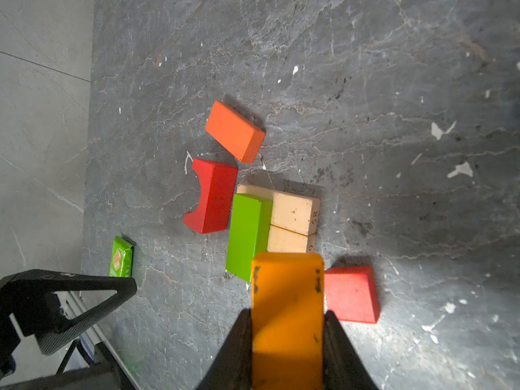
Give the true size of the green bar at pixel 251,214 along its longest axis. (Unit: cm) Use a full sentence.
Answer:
The estimate for the length of the green bar at pixel 251,214 is 6.2 centimeters.
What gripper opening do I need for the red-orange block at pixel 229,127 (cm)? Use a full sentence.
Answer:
To grasp the red-orange block at pixel 229,127, the gripper must open about 3.1 centimeters.
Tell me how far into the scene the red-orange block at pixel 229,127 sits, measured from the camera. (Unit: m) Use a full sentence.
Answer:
The camera is separated from the red-orange block at pixel 229,127 by 0.194 meters.
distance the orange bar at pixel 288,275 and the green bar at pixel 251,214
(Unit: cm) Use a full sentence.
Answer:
From the orange bar at pixel 288,275 to the green bar at pixel 251,214 it is 8.5 centimeters.
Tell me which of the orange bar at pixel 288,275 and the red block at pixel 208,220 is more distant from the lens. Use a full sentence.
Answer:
Given the orange bar at pixel 288,275 and the red block at pixel 208,220, the farther one from the lens is the red block.
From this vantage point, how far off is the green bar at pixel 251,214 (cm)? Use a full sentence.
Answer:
The green bar at pixel 251,214 has a depth from the camera of 16.4 centimeters.
